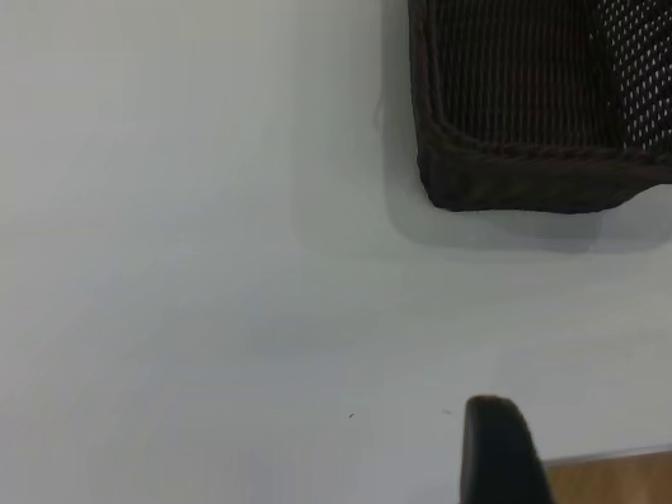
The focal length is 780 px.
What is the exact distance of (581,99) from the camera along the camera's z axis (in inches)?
23.15

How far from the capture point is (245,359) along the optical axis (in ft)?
1.598

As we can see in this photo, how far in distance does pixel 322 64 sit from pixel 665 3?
9.68 inches

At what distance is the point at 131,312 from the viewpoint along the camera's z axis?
0.498 metres

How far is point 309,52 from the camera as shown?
606 mm

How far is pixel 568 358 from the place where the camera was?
19.67 inches

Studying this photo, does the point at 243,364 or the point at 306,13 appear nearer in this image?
the point at 243,364

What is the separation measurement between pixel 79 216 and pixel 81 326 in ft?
0.266

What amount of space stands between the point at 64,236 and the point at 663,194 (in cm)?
41.9

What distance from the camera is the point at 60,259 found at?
512 millimetres

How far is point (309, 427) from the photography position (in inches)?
18.47

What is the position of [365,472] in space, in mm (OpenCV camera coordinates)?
(17, 131, 458)

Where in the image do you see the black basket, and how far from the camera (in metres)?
(571, 86), 0.593 metres

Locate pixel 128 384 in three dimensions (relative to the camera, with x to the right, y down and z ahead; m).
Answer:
(-0.126, 0.081, 0.475)

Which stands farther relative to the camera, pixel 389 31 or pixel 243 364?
pixel 389 31

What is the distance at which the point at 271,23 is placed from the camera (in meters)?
0.617

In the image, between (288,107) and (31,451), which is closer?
(31,451)

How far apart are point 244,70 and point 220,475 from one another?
11.91 inches
